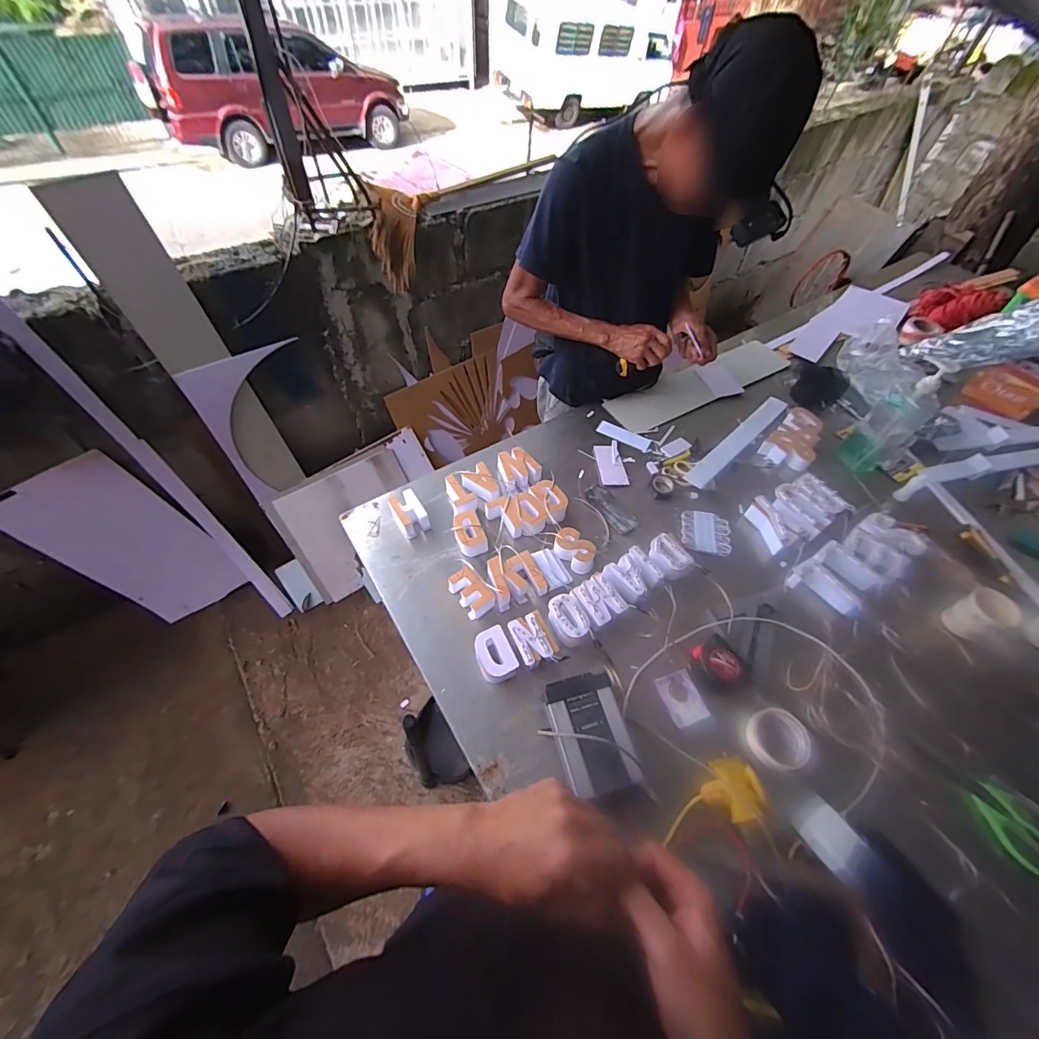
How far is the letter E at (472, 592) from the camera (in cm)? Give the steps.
Edges: (457, 571), (488, 612)
Real size across the view: about 9.7 cm
Size in the image = sqrt((488 - 457)^2 + (612 - 571)^2) = 51 px
Focal length: about 440 px
Distance = focal length * real size / size in the image = 440 * 9.7 / 51 = 83.7 cm
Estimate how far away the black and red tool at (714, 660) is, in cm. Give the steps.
Edges: (702, 642), (734, 684)
Real size across the view: about 9.2 cm
Size in the image = sqrt((734 - 702)^2 + (684 - 642)^2) = 53 px
Distance = focal length * real size / size in the image = 440 * 9.2 / 53 = 76.4 cm
